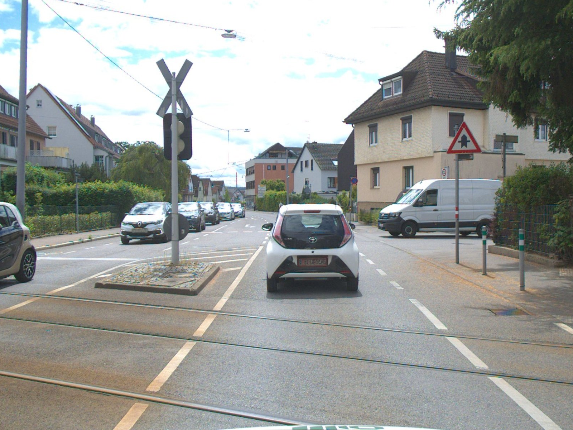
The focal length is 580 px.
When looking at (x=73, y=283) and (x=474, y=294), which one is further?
(x=73, y=283)

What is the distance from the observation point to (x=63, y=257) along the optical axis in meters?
17.1

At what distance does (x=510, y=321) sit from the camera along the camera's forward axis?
757 cm

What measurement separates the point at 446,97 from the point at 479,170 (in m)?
4.50

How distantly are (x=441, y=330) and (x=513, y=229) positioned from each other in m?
8.77

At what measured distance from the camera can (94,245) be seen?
74.8 ft

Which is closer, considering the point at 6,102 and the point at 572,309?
the point at 572,309

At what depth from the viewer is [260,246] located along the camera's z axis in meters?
20.4

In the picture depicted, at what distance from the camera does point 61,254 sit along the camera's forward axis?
18.9 m

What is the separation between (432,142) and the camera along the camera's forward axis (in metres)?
33.3

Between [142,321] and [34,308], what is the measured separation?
211cm

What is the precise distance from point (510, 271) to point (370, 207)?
28020mm

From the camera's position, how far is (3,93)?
50889 mm

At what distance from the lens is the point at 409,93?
35718 millimetres

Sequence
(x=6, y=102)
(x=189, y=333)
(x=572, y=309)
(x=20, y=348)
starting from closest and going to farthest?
1. (x=20, y=348)
2. (x=189, y=333)
3. (x=572, y=309)
4. (x=6, y=102)

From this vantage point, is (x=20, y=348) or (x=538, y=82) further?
(x=538, y=82)

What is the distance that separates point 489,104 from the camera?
576 inches

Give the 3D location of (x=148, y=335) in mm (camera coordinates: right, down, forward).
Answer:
(-1680, 1392, 7113)

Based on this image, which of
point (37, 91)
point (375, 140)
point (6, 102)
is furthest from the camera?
point (37, 91)

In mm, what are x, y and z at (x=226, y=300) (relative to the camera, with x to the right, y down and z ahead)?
(-967, 1312, 9404)

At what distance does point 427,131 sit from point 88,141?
43.1m

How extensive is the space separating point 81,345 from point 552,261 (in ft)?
31.5

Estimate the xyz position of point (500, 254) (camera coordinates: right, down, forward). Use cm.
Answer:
(568, 100, 1520)
